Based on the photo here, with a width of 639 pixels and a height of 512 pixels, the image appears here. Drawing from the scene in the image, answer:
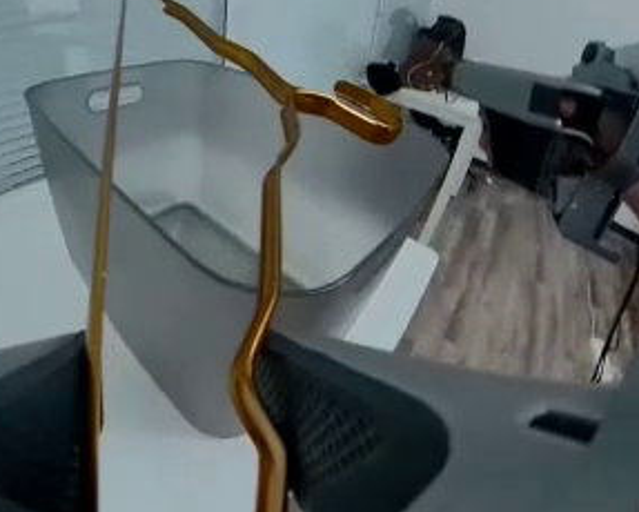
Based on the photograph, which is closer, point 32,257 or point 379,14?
point 32,257

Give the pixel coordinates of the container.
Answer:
(170, 299)

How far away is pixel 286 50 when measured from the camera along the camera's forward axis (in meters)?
0.952

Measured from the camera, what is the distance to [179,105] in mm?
407

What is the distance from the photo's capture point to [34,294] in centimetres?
31.1

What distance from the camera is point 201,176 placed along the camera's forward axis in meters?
0.488

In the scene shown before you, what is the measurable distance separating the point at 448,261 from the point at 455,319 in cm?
38.8

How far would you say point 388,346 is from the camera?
0.422 meters

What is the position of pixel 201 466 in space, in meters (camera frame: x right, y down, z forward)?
(-0.086, 0.188, 0.273)

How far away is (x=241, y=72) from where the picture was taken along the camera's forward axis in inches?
14.37

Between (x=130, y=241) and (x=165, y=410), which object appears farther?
(x=165, y=410)

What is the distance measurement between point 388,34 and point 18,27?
1897mm

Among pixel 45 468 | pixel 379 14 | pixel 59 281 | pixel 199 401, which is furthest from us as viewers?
pixel 379 14

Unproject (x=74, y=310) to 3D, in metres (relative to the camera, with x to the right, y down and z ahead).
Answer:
(-0.270, 0.079, 0.322)

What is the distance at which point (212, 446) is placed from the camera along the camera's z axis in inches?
11.33

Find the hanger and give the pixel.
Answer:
(254,341)

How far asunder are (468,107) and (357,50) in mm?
596

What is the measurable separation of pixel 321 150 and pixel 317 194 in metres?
0.052

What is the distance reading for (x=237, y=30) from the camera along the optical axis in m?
0.715
